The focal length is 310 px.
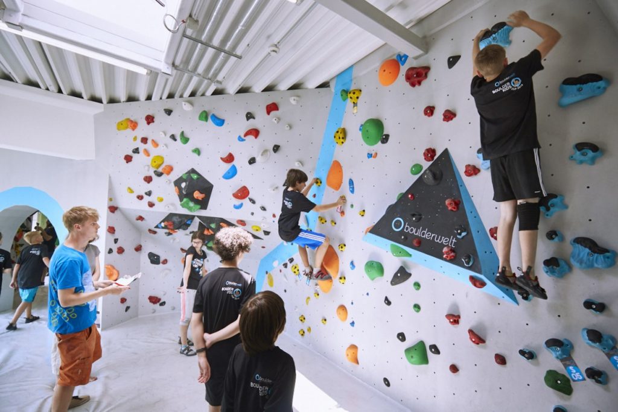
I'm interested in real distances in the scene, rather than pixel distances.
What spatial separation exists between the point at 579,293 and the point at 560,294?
7 centimetres

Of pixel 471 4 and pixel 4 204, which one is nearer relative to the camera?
pixel 471 4

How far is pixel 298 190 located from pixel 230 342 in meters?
1.66

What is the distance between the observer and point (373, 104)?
8.93ft

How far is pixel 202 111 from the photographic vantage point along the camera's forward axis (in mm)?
3896

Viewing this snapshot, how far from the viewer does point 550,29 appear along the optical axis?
4.85 feet

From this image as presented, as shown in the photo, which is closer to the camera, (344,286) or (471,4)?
(471,4)

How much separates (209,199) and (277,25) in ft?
7.87

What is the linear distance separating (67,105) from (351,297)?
435 centimetres

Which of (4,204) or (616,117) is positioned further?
(4,204)

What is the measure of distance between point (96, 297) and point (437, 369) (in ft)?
7.60

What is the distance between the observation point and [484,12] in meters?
1.90

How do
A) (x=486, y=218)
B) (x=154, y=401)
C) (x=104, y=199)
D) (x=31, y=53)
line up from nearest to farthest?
(x=486, y=218), (x=154, y=401), (x=31, y=53), (x=104, y=199)

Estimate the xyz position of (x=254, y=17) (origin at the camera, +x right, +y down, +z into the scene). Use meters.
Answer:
(-0.41, -1.41, 2.29)

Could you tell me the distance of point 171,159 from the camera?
13.5ft

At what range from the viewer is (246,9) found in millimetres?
2240

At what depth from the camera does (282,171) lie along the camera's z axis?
3617 millimetres

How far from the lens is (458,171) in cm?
205

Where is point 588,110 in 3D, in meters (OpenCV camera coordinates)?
(1.36, -0.47, 1.49)

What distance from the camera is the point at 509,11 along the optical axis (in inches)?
70.4

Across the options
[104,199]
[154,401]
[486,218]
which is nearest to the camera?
[486,218]

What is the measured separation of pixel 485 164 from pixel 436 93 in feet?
2.18

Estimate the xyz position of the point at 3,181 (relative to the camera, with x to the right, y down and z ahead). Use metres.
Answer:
(-4.30, -0.34, 4.32)
